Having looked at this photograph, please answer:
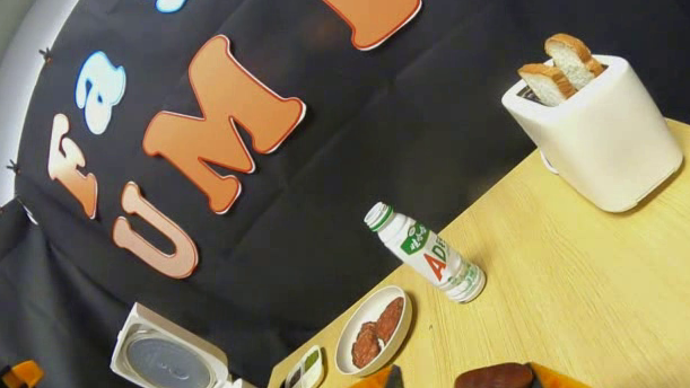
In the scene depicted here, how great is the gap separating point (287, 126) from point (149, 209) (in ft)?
1.594

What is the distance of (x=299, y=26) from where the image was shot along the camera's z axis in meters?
0.651

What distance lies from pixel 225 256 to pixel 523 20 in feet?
2.977

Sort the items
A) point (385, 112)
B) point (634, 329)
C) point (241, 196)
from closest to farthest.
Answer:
point (634, 329)
point (385, 112)
point (241, 196)

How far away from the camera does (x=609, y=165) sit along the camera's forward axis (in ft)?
0.887

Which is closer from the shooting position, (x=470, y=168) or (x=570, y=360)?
(x=570, y=360)

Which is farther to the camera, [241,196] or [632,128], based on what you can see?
[241,196]

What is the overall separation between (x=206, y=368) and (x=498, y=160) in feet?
2.506

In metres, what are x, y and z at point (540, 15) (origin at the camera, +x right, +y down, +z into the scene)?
(0.332, -0.392, 0.525)

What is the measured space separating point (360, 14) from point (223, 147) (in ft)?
1.391

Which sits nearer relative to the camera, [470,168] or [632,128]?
[632,128]

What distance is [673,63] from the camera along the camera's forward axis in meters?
0.456

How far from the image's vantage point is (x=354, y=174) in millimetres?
749

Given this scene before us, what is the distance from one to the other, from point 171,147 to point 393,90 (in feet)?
1.772

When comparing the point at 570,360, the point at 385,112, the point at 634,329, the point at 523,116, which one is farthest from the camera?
the point at 385,112

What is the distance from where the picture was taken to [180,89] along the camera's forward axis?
74.1cm

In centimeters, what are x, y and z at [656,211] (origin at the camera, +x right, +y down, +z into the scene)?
(30.9, 1.8, 26.3)

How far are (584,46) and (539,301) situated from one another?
313 mm

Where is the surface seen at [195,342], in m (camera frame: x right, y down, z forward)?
(-0.307, 0.302, 0.596)

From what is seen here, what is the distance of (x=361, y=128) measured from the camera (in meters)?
0.707

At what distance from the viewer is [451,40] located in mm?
606

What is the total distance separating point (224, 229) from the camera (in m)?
0.859

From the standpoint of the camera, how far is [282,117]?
727 mm
